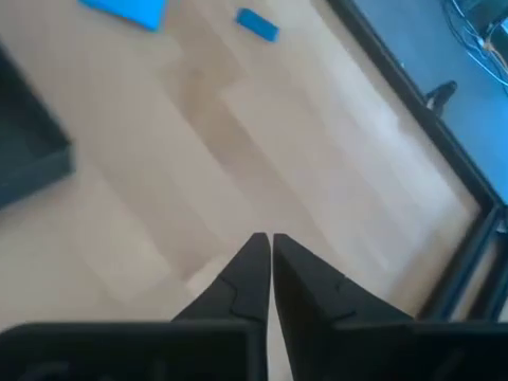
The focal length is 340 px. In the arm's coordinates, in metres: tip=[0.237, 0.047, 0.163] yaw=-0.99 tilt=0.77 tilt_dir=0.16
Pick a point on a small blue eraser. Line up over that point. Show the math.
Small blue eraser: at (249, 19)
Where the gripper would land: (170, 285)
Gap right in the picture ≈ 0.070 m
Gap up in the picture ≈ 0.298 m
Picture right, in the arm's axes = (cos(yaw), sin(yaw)) = (cos(-0.99), sin(-0.99)) = (0.549, -0.836)
Picture up, in the arm's axes = (-sin(yaw), cos(yaw)) = (0.836, 0.549)
Move = gap right × picture right + gap up × picture up = 0.070 × (0.549, -0.836) + 0.298 × (0.836, 0.549) = (0.288, 0.105) m
Goal = tip + move = (0.237, 0.047) + (0.288, 0.105) = (0.525, 0.152) m
Distance to move = √(0.288² + 0.105²) = 0.307 m
Lined up already (within 0.02 m)? 0.307 ≥ 0.02, so no
